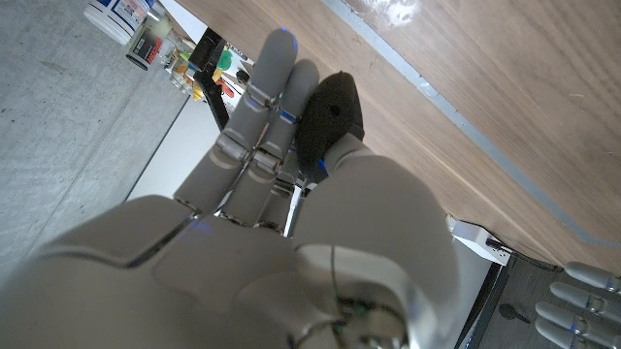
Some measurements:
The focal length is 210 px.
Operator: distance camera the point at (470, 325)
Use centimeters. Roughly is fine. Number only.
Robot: 150
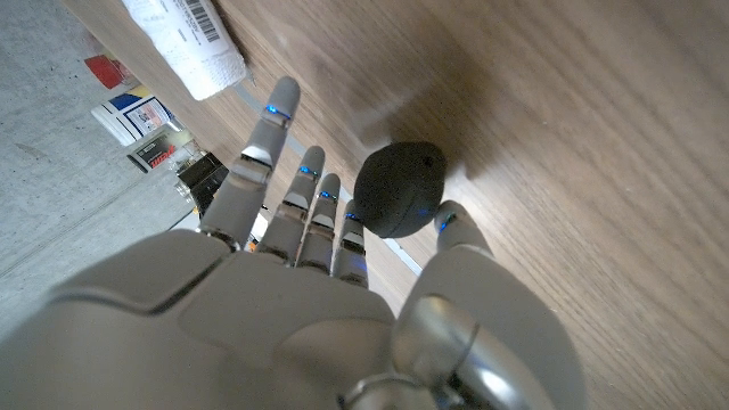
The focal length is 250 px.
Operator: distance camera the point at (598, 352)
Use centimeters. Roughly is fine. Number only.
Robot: 18
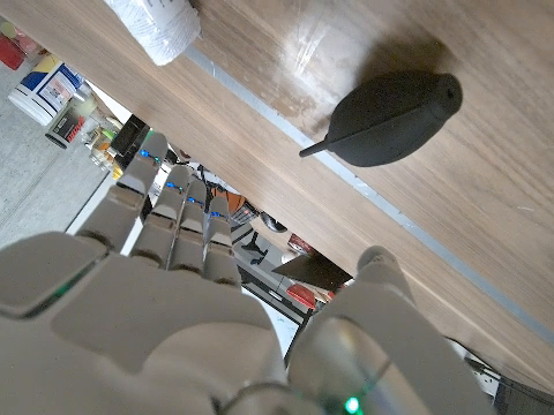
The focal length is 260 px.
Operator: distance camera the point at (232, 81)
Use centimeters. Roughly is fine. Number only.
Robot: 25
